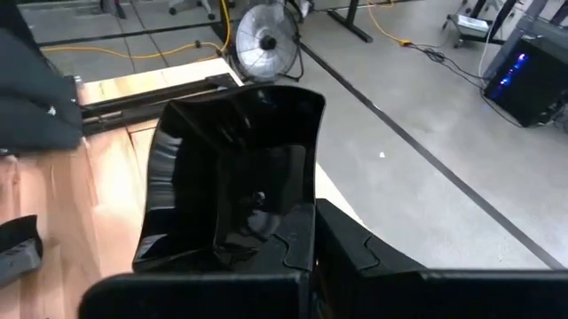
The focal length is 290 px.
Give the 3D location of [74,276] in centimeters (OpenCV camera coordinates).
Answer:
(-28.6, 15.5, 37.7)

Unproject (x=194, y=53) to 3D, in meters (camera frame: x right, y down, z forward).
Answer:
(-0.789, -0.886, 2.392)

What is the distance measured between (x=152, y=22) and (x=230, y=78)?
2.546 meters

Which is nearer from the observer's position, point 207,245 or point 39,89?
point 207,245

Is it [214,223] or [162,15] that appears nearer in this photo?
[214,223]

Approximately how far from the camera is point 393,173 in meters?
1.737

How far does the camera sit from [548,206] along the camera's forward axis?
166.5 cm

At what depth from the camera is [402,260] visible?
0.061m

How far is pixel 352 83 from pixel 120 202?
217.9 centimetres

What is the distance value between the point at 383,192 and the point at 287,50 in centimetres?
117.8

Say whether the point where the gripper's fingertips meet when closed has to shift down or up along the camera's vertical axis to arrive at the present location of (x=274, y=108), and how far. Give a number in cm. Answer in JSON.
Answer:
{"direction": "up", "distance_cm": 4.4}

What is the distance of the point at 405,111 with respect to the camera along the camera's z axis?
2179 mm

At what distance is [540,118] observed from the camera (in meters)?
2.124

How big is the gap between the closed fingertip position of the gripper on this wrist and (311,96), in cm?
5.3

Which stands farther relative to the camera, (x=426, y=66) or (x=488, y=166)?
(x=426, y=66)

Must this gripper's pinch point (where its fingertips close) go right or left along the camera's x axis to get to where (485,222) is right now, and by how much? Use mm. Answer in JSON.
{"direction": "right", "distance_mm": 1057}

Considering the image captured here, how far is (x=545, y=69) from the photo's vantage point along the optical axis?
2013mm

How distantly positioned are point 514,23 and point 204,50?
2.918 metres

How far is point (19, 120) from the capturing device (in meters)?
0.464

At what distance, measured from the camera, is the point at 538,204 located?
167.5 cm

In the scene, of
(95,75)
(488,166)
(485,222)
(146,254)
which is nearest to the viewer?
(146,254)

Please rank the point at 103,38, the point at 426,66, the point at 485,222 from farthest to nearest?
the point at 426,66
the point at 103,38
the point at 485,222

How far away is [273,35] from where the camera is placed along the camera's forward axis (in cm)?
194.6

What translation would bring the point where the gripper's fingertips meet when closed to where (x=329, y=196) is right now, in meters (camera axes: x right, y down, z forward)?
(0.035, 0.023, 0.214)

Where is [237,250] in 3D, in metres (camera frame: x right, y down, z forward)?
(-0.025, 0.044, 0.139)

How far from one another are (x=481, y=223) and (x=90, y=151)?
1778 millimetres

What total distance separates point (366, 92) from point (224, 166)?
229.7 cm
